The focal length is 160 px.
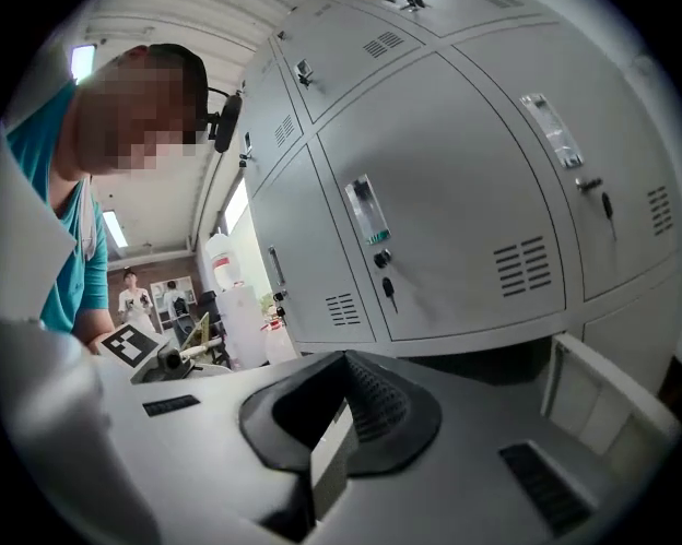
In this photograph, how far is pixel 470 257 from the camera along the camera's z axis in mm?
171

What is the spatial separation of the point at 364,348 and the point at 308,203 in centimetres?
30.5

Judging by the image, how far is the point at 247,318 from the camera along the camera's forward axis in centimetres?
123.0

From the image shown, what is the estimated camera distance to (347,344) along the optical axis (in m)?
0.325

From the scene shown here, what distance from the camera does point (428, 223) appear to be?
0.638ft

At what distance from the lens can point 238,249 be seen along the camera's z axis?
2.400m

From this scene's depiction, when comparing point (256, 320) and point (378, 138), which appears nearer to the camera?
point (378, 138)

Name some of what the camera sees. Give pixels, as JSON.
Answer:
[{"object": "pale strip", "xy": [331, 457]}]

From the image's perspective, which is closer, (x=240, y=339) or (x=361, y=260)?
(x=361, y=260)

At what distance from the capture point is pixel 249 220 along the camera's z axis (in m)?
2.009

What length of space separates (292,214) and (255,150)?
0.300 m

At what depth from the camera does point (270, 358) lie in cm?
98.0

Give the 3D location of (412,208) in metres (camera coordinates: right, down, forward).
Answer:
(0.096, -0.087, 0.203)

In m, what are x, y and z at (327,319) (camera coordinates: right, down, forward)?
(-0.029, 0.100, 0.343)

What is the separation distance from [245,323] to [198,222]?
9.862 ft

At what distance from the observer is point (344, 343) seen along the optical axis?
32.8 cm

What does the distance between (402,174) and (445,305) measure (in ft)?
0.624

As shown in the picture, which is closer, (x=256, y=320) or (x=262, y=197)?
(x=262, y=197)
